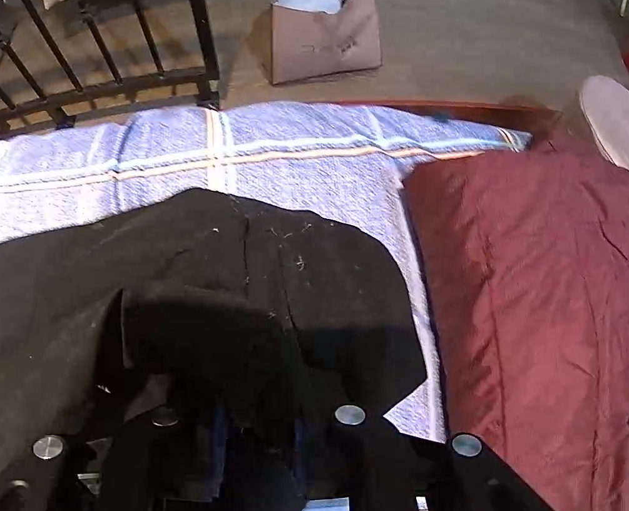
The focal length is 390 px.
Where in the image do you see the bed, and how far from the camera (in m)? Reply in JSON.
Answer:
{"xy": [55, 163], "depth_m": 0.302}

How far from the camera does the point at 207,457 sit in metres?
0.072

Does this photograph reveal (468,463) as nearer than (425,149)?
Yes

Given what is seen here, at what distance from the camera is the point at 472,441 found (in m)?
0.071

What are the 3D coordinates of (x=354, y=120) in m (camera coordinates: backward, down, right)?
(-0.372, -0.134, 0.043)

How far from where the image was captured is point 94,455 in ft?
0.216

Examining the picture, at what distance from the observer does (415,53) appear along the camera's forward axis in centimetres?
106.7

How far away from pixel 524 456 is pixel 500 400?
0.053 m

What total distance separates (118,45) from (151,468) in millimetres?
1341

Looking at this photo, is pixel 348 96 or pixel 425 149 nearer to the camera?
pixel 425 149

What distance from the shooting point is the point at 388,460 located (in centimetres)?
6.7

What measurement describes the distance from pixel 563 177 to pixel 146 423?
360mm

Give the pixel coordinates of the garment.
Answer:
[130, 301]

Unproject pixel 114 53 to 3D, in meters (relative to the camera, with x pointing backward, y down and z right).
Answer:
(-1.009, -0.659, -0.618)

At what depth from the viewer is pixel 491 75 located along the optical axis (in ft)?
3.521

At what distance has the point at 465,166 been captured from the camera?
0.993ft

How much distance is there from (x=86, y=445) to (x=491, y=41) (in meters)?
1.507

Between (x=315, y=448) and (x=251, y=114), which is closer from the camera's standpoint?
(x=315, y=448)

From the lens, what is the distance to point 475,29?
114.9 centimetres
